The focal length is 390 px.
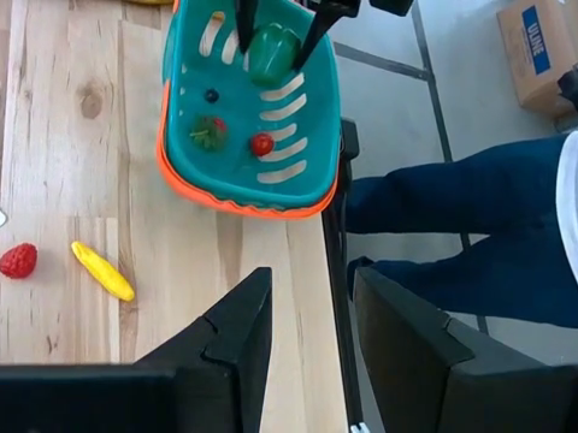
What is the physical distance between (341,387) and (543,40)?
123.27 inches

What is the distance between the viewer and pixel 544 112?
2865 millimetres

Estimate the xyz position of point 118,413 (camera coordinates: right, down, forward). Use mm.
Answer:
(-16, 18, 35)

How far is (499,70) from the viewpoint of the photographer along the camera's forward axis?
8.838 feet

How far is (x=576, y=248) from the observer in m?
0.631

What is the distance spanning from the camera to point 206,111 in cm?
42.4

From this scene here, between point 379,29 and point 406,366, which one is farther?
point 379,29

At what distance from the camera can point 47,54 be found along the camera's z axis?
35.2 cm

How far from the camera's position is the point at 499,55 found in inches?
108.38

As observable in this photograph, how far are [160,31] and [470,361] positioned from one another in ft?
1.493

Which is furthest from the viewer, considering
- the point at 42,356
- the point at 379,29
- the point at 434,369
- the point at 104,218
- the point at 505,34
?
the point at 505,34

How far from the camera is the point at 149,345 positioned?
33.7 centimetres

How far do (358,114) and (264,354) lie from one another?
6.036 feet

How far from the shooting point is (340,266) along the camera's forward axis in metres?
0.467

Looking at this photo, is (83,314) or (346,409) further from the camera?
(346,409)

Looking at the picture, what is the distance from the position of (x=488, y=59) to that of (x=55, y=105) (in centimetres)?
295.9

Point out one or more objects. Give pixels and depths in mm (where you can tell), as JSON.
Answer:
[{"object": "tupperware", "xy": [187, 132]}, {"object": "person", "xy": [522, 227]}, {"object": "green pepper", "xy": [273, 51], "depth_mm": 329}, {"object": "strawberry", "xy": [18, 260], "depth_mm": 288}]

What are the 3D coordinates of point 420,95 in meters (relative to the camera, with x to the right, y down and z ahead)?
(0.717, -0.659, 2.129)
